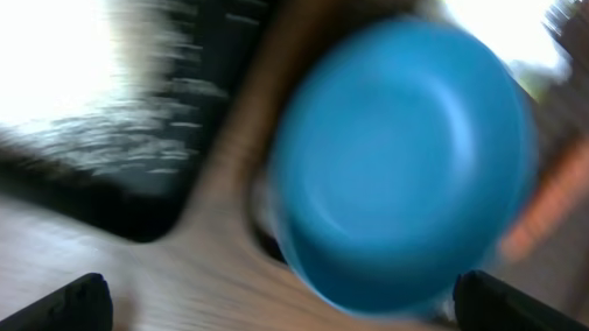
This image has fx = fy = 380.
Tell me the distance from the viewpoint to the spot at 346,273. Give it in centimetres.
About 29.3 centimetres
How far is the spot at 491,182 from where the picture was taken in centimetres?
About 30.5 centimetres
Camera-to-spot at 50,178 range in centimetres?
About 21.8 centimetres
Is it the case that the spot at 395,297 is closer to the camera than the spot at 174,21? Answer yes or no.
No
How far does the camera sit from the spot at 14,269 in centimetres?
About 22.3 centimetres
How far is the spot at 489,160 from where the picture was taken in centimetres?
About 30.6 centimetres
